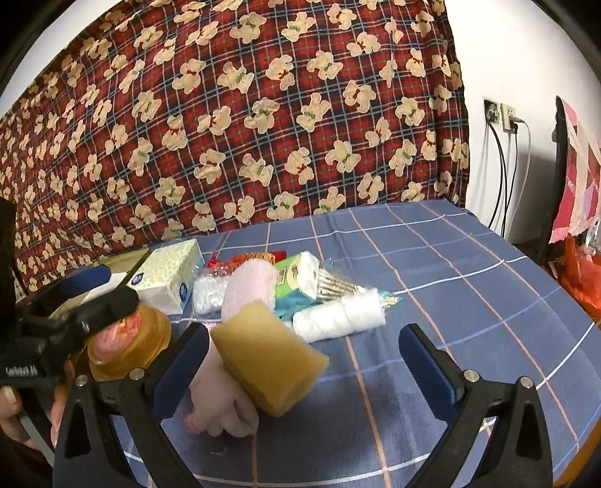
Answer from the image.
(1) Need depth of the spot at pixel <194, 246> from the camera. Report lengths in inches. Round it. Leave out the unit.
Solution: 14
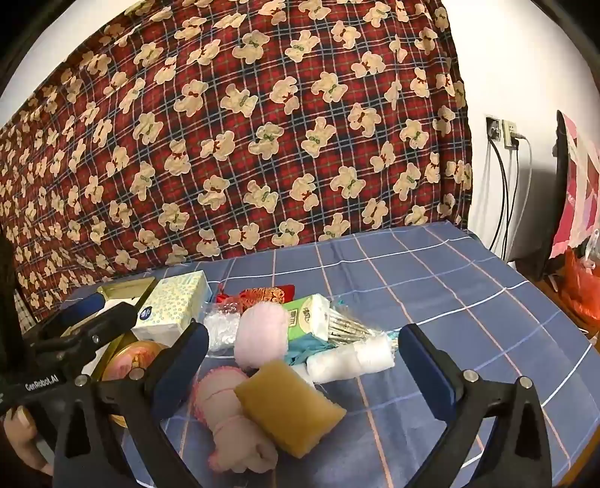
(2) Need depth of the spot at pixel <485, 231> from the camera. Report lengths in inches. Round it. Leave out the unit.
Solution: 22
